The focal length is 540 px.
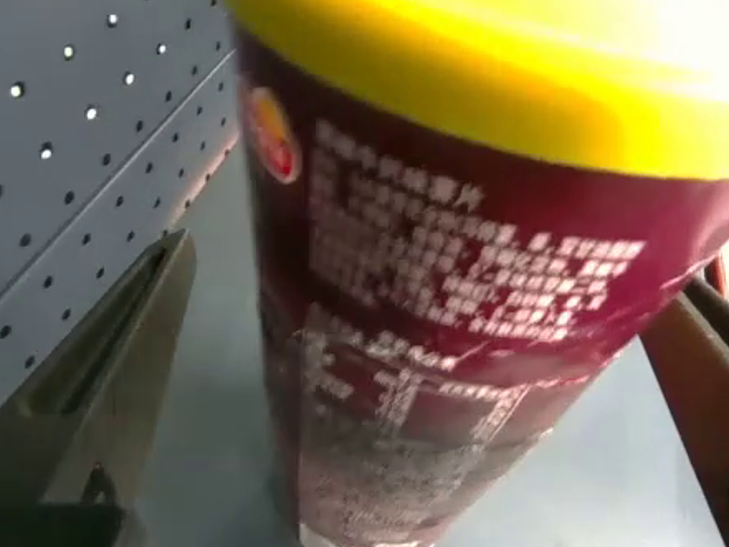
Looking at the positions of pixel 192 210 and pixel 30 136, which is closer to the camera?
pixel 30 136

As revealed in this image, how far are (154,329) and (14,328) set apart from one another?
145 mm

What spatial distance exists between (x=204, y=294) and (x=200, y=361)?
3.7 cm

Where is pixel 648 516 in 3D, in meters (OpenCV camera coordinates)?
(0.112, 0.096, 0.211)

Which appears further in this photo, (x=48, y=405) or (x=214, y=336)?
(x=214, y=336)

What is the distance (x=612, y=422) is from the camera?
0.235 meters

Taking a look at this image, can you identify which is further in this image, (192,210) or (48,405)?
(192,210)

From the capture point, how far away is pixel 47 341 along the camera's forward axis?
0.226 metres

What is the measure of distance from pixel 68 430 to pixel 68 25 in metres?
0.174

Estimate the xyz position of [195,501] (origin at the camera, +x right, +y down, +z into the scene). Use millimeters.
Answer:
(-64, 87, 205)

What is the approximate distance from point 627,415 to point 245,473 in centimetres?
16.5

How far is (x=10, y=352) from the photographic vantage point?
211 mm

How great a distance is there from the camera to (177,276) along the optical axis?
11.3 cm

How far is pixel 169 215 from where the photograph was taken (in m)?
0.286

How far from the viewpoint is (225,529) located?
200mm

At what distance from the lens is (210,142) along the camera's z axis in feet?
1.023

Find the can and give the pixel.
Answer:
(452, 299)

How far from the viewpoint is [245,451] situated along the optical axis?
8.58 inches
